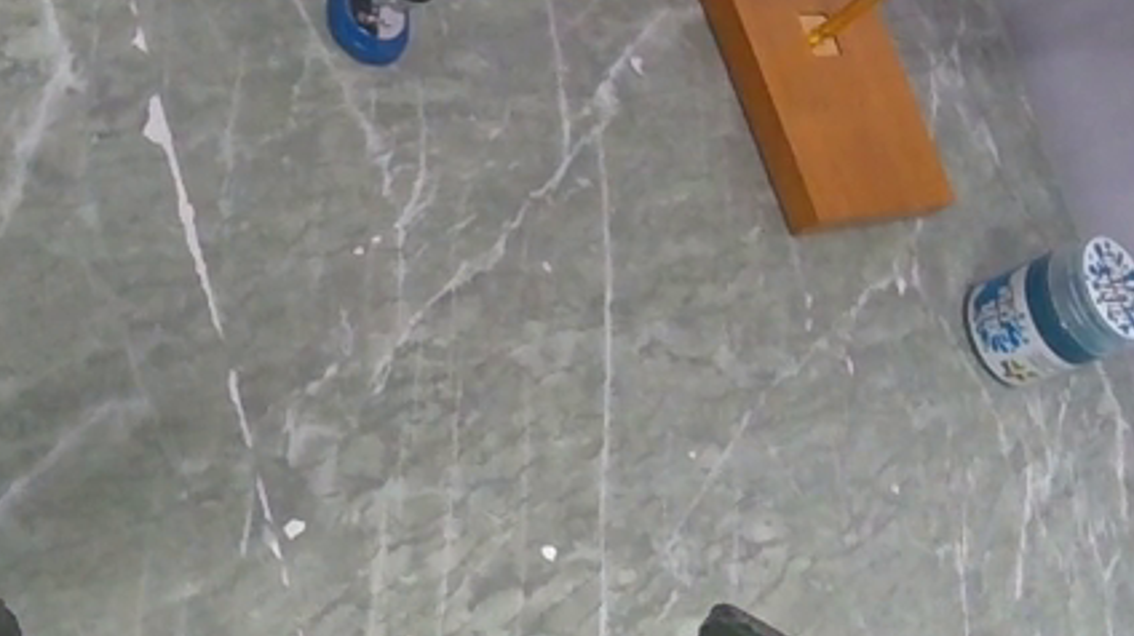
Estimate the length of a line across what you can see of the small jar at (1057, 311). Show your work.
Physical size ≈ 6.0 cm
Endpoints: (1039, 257), (1076, 363)
Size in the image = √((1076 − 1039)² + (363 − 257)²) = 112 px
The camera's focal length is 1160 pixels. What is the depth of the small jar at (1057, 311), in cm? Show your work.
Distance = focal length × physical size / size in the image = 1160 × 6.0 / 112 = 62.1 cm
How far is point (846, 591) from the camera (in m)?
0.551
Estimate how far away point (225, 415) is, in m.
0.425
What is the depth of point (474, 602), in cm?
45.3
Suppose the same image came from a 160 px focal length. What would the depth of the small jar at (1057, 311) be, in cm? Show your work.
Distance = focal length × physical size / size in the image = 160 × 6.0 / 112 = 8.6 cm
